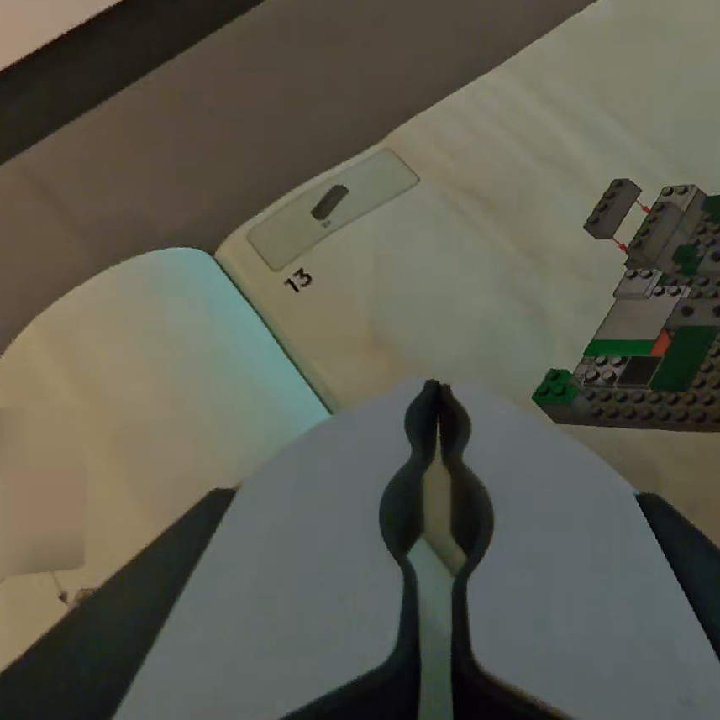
What's the distance from my viewpoint to the surface at (436, 44)?
Answer:
25.0 cm
What's the distance from my viewpoint to the surface at (426, 580)?
Answer:
15.3 cm
What's the distance from my viewpoint to the surface at (432, 311)?
Answer:
19.4 cm
